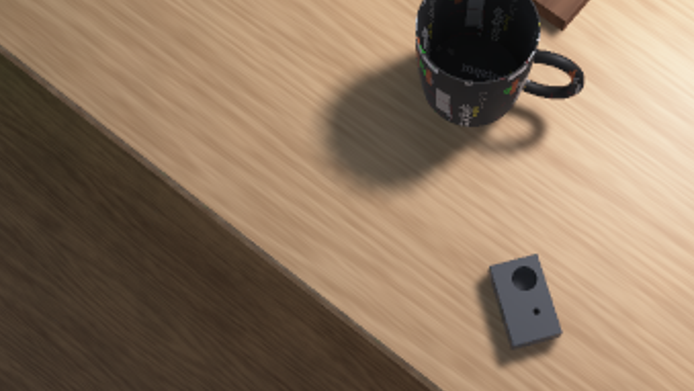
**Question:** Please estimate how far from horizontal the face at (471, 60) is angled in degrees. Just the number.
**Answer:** 0

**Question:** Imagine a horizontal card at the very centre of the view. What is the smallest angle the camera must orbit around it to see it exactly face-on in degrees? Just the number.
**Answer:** 19

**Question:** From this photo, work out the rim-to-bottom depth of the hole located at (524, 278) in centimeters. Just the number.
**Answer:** 1.4

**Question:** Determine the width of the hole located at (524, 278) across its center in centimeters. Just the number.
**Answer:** 1.8

